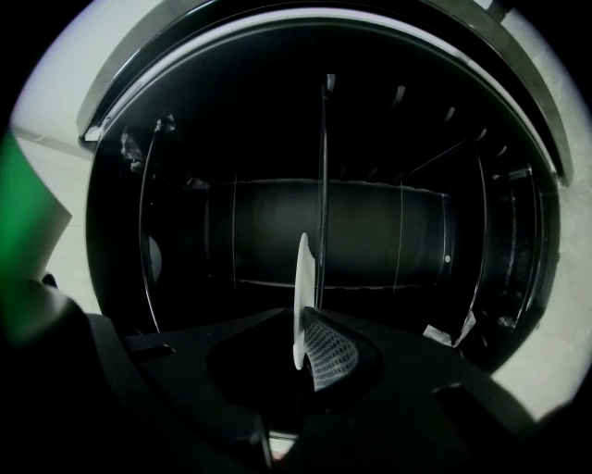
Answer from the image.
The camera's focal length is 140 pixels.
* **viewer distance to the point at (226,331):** 6.0 cm
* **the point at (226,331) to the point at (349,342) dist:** 6.4 cm
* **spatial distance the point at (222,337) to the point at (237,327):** 1.3 cm
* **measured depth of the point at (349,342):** 6.0 cm
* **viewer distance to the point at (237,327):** 6.7 cm
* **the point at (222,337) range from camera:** 5.4 cm
